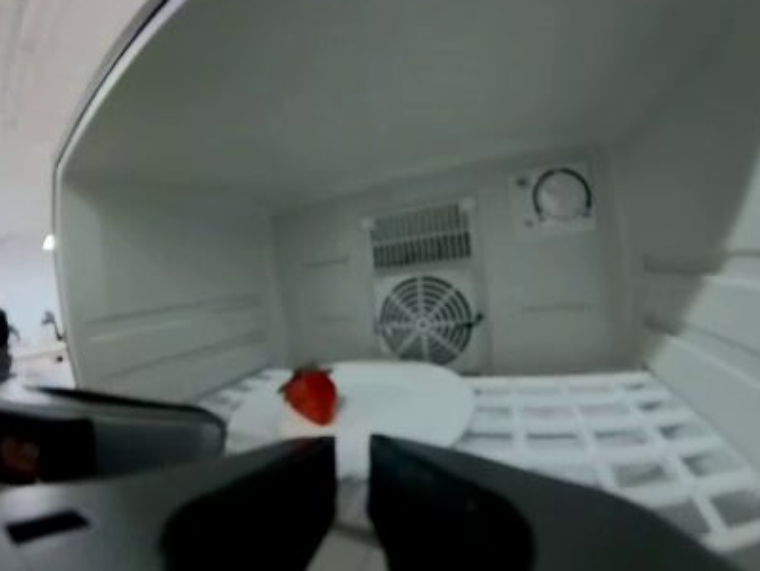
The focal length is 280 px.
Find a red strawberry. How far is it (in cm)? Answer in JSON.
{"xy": [310, 392], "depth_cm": 16.0}
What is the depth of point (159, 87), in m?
0.10
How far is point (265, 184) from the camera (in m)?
0.23
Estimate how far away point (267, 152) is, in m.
0.18
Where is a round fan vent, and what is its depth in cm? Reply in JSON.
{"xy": [428, 318], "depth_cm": 23.5}
